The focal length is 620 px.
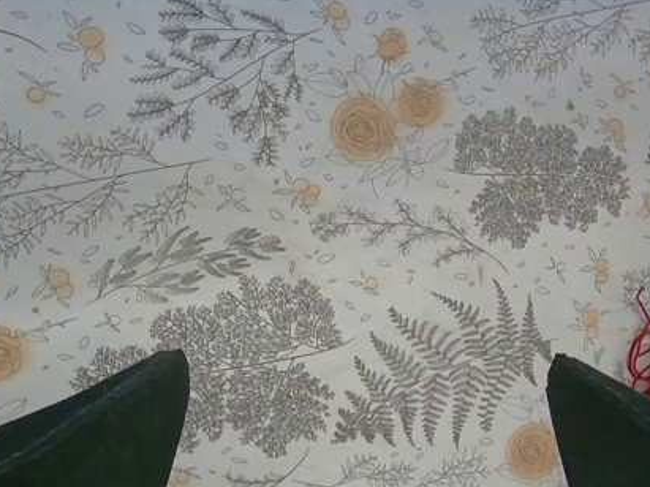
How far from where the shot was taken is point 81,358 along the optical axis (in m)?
0.344

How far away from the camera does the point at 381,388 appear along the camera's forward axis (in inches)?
14.81

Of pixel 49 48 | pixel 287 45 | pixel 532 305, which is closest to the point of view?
pixel 49 48

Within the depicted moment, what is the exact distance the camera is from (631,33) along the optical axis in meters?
0.421

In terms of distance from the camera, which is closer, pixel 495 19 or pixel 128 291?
pixel 128 291

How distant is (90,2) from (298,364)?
229 mm

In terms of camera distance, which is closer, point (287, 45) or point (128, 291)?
point (128, 291)

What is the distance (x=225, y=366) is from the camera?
0.359 meters

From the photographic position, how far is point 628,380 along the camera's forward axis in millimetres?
410

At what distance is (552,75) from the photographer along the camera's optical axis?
0.408 metres

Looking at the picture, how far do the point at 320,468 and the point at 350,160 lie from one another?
18.7 cm

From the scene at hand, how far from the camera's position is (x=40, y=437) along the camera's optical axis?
9.2cm

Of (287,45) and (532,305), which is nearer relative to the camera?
(287,45)

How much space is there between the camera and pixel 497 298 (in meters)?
0.394

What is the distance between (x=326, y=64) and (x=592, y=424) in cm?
30.3

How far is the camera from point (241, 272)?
363mm

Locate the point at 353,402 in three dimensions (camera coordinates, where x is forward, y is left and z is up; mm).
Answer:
(372, -18, -97)

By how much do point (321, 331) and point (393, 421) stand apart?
2.87 inches

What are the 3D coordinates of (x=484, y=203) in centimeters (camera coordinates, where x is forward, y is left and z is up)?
(39.4, -10.3, 2.6)

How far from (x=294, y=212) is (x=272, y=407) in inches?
4.54

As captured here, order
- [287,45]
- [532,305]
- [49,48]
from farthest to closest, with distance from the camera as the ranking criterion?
[532,305] > [287,45] > [49,48]

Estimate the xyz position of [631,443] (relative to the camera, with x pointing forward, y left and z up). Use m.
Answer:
(0.096, -0.051, -0.033)

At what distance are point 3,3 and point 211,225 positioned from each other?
0.155m
